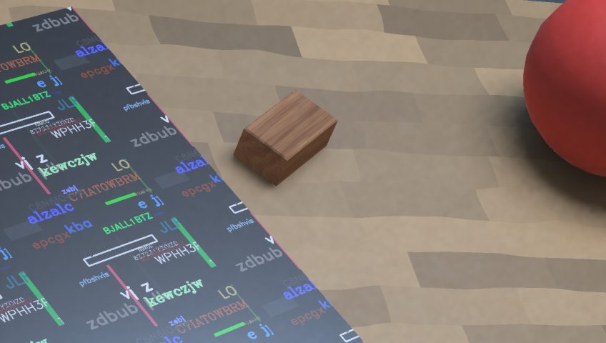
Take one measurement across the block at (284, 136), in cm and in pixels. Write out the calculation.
Physical size ≈ 2.5 cm
Opposite edges: (265, 112), (305, 162)
Size in the image = √((305 − 265)² + (162 − 112)²) = 64 px
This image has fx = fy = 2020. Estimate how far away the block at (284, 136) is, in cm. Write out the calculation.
Distance from the camera = focal length × physical size / size in the image = 2020 × 2.5 / 64 = 78.9 cm
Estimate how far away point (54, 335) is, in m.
0.650
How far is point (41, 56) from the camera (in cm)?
74.4
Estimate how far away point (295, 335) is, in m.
0.684
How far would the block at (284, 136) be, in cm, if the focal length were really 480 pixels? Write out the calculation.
Distance from the camera = focal length × physical size / size in the image = 480 × 2.5 / 64 = 18.8 cm
